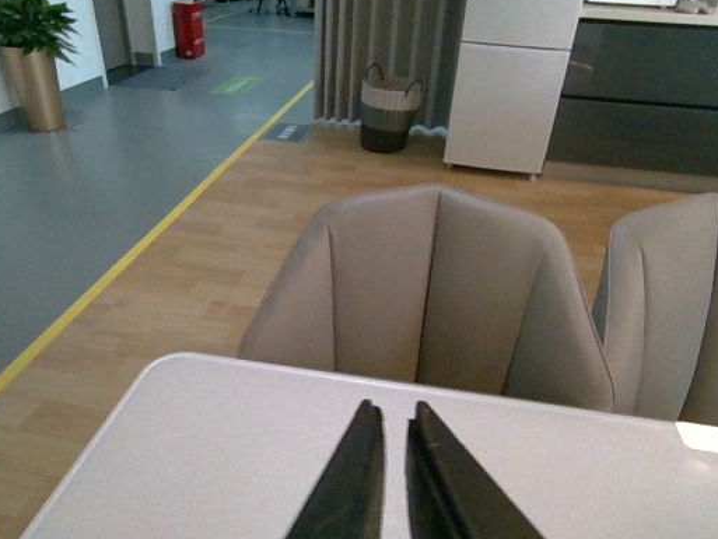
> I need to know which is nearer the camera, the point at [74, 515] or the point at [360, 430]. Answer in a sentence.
That's the point at [360, 430].
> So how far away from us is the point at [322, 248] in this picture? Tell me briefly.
28.5 inches or so.
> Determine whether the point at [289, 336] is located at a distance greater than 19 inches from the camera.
yes
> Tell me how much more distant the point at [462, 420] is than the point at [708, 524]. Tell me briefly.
Roughly 4.6 inches farther from the camera.
